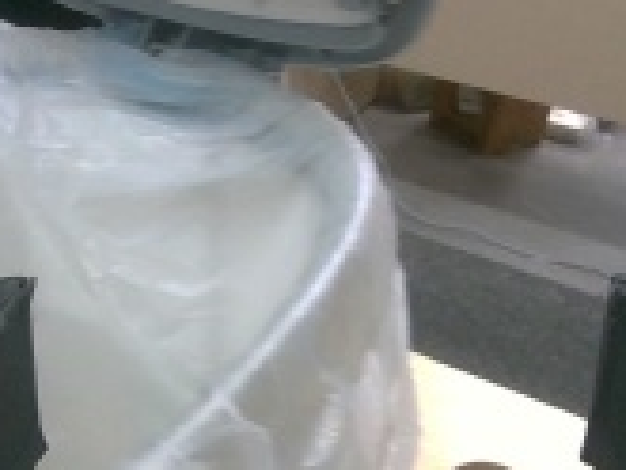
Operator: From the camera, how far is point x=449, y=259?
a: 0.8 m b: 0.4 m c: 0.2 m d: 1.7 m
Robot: d
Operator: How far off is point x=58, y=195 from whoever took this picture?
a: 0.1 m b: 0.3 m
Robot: b
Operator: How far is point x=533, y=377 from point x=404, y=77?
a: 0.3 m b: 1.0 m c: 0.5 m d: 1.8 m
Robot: b
